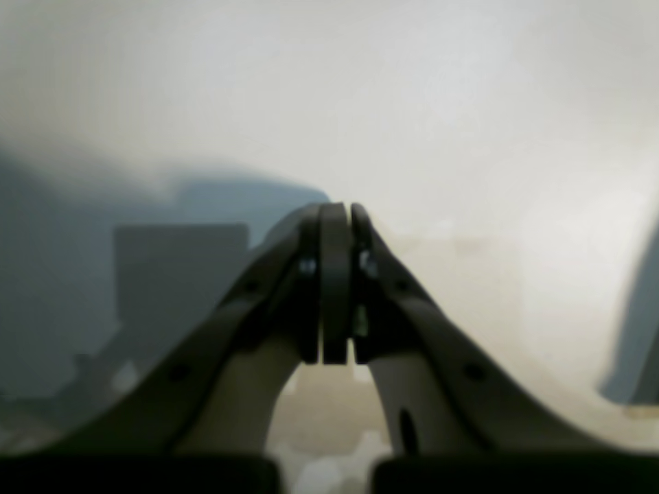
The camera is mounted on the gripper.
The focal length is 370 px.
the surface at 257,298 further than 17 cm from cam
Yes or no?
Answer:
no
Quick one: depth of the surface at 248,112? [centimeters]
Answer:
11.8 cm
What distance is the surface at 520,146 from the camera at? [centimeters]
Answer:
11.9 cm
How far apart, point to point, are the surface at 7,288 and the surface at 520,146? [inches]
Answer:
7.4 in
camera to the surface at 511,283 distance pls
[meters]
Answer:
0.131 m
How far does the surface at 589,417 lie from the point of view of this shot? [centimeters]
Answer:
14.3 cm
